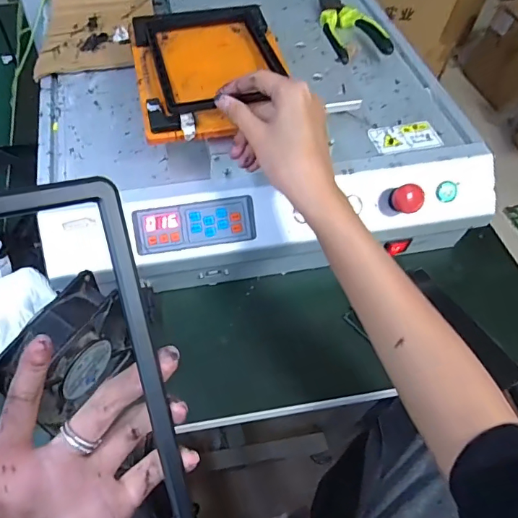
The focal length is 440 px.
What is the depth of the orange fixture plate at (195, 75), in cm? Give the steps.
Edges: (137, 83), (287, 67)
True span: about 15.4 cm
Span in the image = sqrt((287 - 137)^2 + (83 - 67)^2) = 151 px
Depth = focal length * true span / span in the image = 440 * 15.4 / 151 = 44.9 cm
